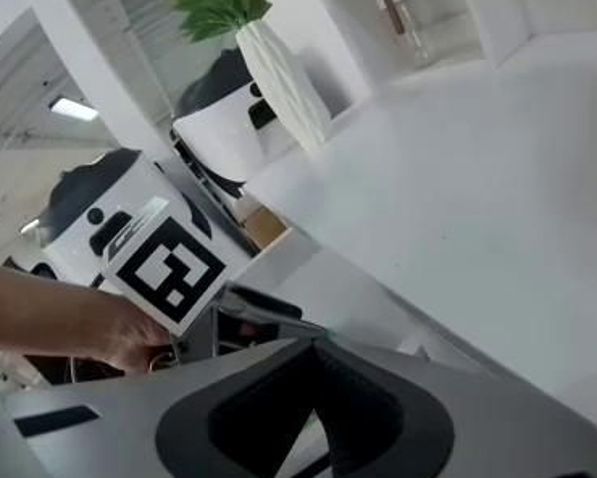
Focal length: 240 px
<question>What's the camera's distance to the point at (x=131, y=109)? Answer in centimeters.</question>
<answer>113.5 cm</answer>
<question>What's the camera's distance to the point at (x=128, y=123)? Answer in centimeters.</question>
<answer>115.9 cm</answer>
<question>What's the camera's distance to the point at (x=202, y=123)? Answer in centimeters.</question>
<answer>74.4 cm</answer>
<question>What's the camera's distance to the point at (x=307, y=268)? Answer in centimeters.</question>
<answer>49.8 cm</answer>
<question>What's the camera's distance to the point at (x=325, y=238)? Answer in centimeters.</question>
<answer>17.5 cm</answer>
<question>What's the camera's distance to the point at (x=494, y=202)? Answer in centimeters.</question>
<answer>10.6 cm</answer>
